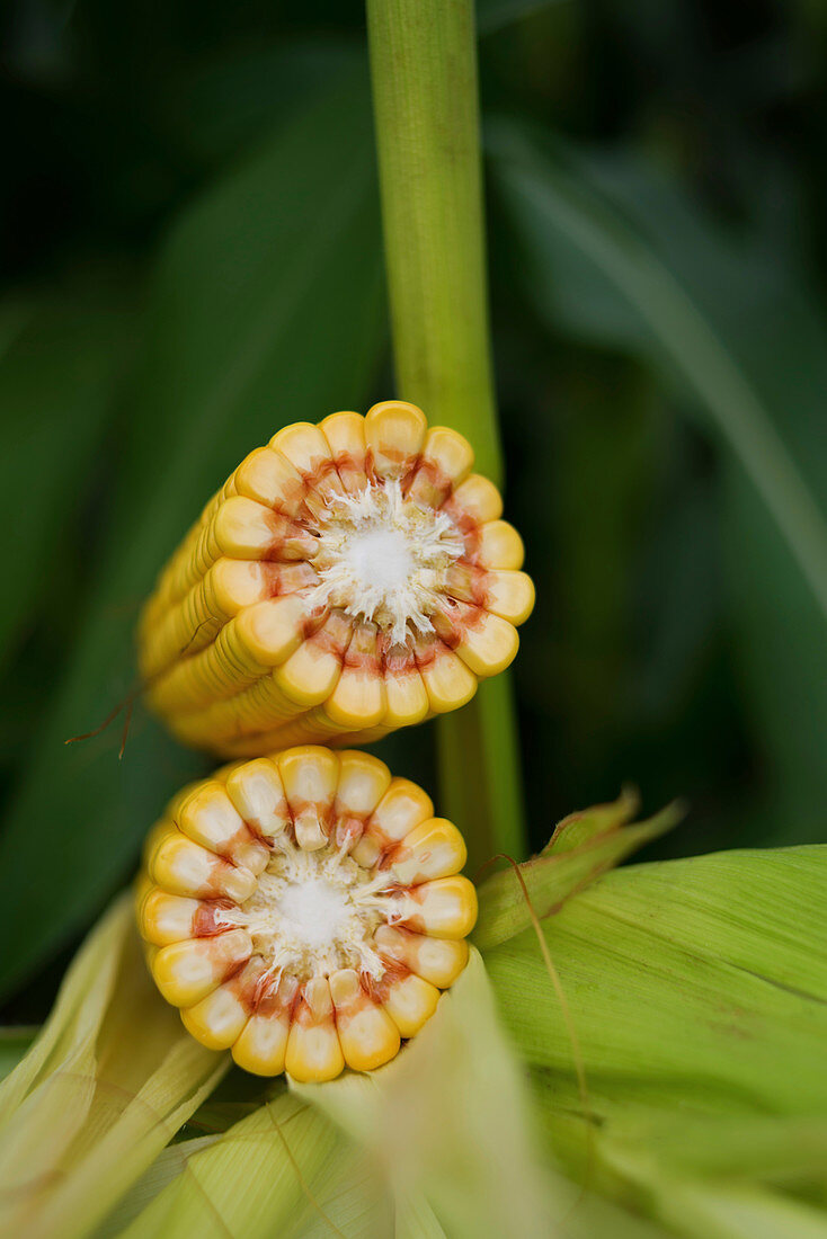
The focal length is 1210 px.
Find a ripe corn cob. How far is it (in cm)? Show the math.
Position in the image: (336, 587)
Endpoints: (150, 703), (496, 491)
Apparent size = sqrt((496 - 150)**2 + (703 - 491)**2) = 406 px
True size ~ 6.2 cm
Distance from the camera = focal length * true size / apparent size = 1210 * 6.2 / 406 = 18.5 cm
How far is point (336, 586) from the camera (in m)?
0.179
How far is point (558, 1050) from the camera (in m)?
0.187
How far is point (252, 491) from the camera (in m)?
0.181
